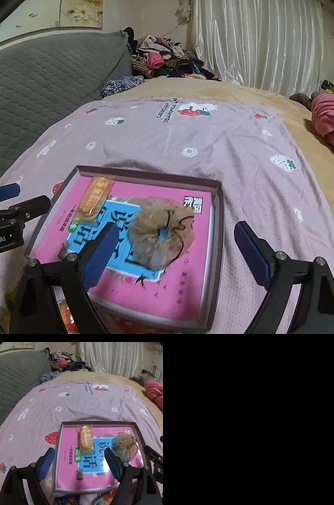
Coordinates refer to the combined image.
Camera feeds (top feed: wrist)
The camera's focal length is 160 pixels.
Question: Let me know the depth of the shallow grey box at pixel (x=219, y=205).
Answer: 0.227 meters or so.

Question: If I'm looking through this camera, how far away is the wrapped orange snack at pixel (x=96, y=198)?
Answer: Roughly 0.244 meters.

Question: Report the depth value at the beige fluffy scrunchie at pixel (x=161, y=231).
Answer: The camera is 0.183 meters from the beige fluffy scrunchie at pixel (x=161, y=231).

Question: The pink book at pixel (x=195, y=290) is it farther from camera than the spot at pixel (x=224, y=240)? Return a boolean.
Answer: False

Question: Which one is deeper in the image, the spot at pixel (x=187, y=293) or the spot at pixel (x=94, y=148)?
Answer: The spot at pixel (x=94, y=148), by depth.

